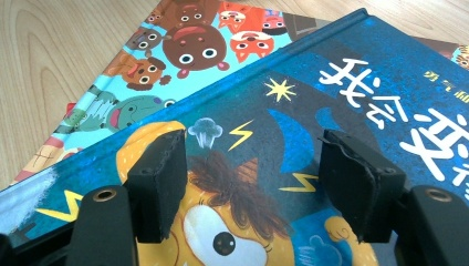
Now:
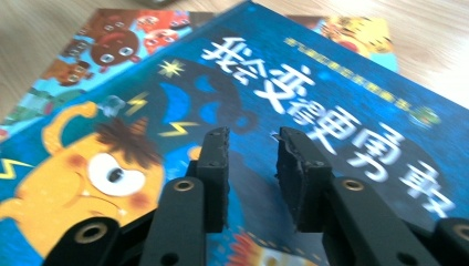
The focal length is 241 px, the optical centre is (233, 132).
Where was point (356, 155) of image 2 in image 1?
out of view
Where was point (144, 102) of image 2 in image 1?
[249, 133]
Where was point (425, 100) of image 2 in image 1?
out of view
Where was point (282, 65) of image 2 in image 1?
[428, 110]
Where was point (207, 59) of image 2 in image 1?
[325, 84]
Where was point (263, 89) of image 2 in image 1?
[410, 140]
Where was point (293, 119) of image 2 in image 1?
[461, 193]
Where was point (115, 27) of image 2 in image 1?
[192, 18]
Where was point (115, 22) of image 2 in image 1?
[192, 13]
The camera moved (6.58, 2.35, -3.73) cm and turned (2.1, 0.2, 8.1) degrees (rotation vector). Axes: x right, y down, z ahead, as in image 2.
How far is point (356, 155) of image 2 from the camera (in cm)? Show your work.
Match in image 1: out of view, so can't triangulate
Depth by eye ≈ 12.4 cm
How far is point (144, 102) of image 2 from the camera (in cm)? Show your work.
Match in image 1: (249, 133)
Lens distortion: small
Corrected for the turn = (249, 133) rotated by (-2.1, -0.2, -8.1) degrees = (249, 140)
Parallax in x = 249 - 144 = 105 px
Pixels from centre = 249 - 233 = 16 px
Depth = (focal length × move right - pixels from centre × move ahead) / parallax = (241 × 6.58 - 16 × (-3.73)) / 105 = (1585.78 - (-59.68)) / 105 = 1645.46 / 105 = 15.7 cm
